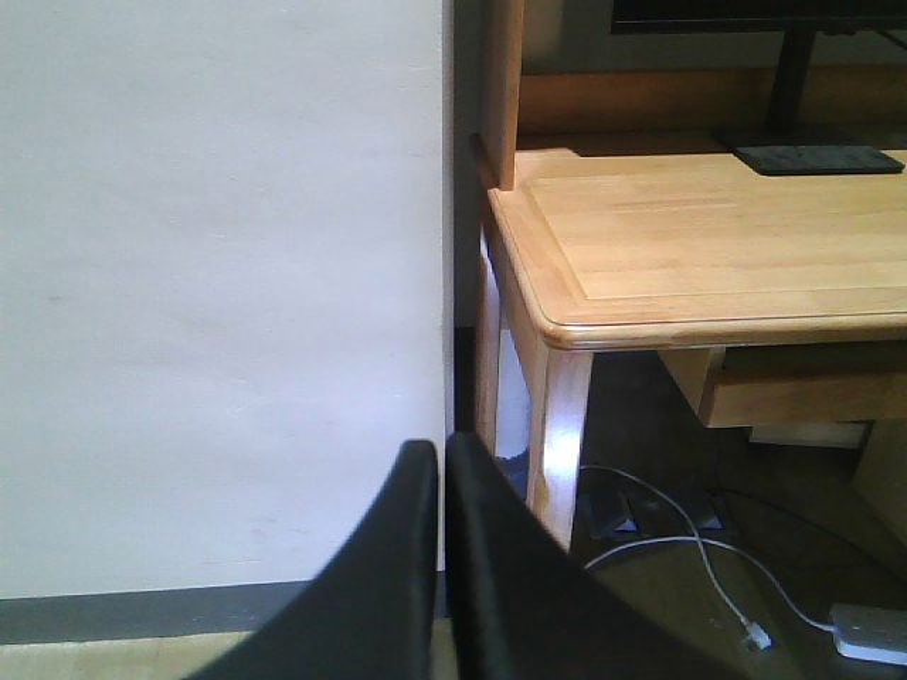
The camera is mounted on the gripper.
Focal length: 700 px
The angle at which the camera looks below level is 33°.
